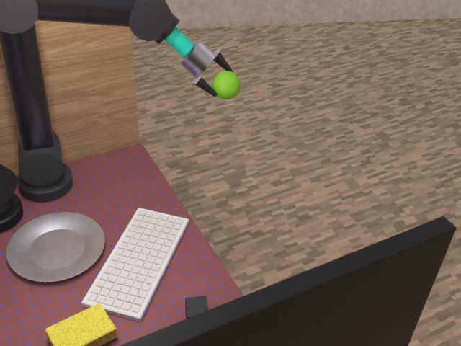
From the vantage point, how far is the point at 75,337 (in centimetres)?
108.3

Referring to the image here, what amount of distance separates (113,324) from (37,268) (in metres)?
0.253

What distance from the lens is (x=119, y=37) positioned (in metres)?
1.456

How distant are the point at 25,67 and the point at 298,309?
900 mm

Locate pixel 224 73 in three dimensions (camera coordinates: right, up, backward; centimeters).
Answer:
(-1.5, 24.3, -141.0)

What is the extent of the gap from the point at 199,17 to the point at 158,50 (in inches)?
19.04

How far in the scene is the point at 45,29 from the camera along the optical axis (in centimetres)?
135.3

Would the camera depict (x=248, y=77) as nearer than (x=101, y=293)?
No

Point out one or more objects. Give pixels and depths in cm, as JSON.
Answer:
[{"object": "plate", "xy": [55, 246], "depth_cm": 130.2}, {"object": "keyboard", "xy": [137, 264], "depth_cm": 125.4}]

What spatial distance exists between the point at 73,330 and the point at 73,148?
629mm

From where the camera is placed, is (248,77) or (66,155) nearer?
(66,155)

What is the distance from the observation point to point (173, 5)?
4179 millimetres

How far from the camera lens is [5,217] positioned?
4.345 feet

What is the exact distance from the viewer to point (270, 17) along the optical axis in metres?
4.374

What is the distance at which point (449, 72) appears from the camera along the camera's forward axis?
3.950m

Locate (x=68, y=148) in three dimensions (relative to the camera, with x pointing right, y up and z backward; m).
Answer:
(-0.445, 0.068, -1.579)

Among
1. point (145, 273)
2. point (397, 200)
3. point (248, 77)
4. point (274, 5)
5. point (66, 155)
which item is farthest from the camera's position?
point (274, 5)

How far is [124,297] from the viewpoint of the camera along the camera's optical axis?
118.5 cm
